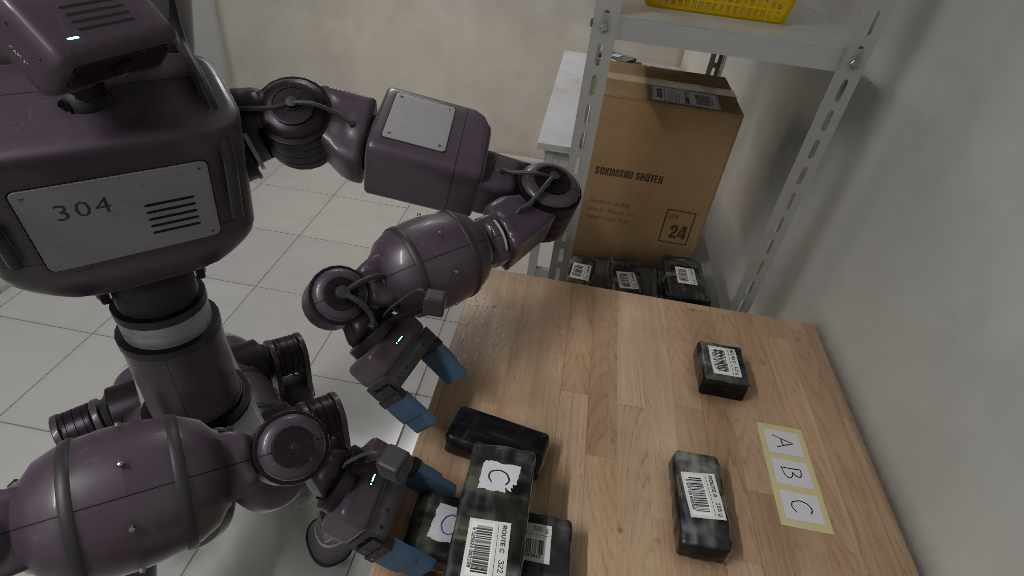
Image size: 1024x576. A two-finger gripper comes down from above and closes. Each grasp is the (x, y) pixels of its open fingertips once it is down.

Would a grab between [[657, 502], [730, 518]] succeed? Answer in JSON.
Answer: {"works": true}

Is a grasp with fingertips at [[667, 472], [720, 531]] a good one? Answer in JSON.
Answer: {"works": false, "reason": "too_narrow"}

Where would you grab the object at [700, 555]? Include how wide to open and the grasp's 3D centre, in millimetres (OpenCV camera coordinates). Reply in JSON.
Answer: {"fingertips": [[657, 491], [730, 512]], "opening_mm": 89, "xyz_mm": [223, 263, 685]}

